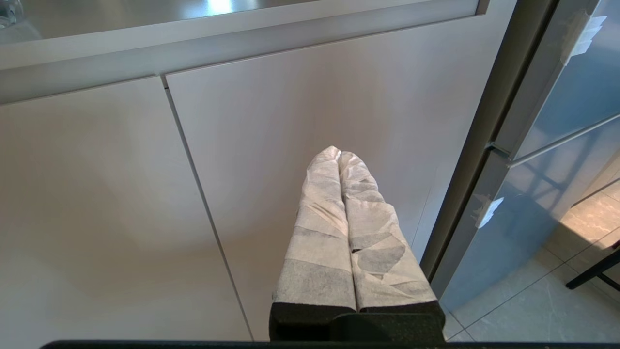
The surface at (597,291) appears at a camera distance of 129.9 centimetres.
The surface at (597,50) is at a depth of 51.8 centimetres.
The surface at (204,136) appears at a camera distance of 39.3 centimetres.
